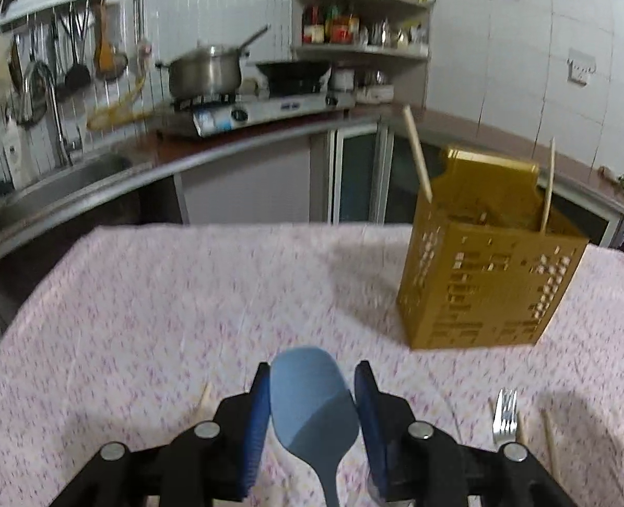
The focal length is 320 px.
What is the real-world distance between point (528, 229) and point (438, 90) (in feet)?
5.276

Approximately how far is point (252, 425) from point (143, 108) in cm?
135.6

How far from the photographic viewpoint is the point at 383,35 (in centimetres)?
134.3

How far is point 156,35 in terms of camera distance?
0.945m

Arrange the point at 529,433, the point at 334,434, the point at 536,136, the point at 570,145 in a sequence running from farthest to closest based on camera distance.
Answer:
the point at 536,136 → the point at 570,145 → the point at 529,433 → the point at 334,434

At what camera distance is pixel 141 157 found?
78.8cm

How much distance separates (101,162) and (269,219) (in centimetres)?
62.7

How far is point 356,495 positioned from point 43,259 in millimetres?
833

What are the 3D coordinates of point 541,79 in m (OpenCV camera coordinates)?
(1.104, -0.890, 1.098)

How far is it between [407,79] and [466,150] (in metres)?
1.701

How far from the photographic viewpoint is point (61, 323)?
10.89 inches

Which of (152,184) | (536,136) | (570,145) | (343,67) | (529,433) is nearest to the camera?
(529,433)

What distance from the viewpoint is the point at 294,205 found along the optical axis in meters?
1.231

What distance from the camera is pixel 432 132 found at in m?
1.140

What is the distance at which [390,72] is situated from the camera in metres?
1.658

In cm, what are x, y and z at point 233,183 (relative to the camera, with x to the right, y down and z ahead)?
(-24.3, -22.0, 96.4)

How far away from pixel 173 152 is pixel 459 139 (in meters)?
0.978

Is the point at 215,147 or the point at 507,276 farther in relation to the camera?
the point at 215,147

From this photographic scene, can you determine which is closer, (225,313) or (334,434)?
(334,434)

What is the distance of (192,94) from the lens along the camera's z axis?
2.867 feet

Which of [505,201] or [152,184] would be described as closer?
[505,201]

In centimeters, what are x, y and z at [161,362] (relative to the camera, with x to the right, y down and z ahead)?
(-13.4, 9.4, 25.1)

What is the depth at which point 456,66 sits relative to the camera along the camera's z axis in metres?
1.388
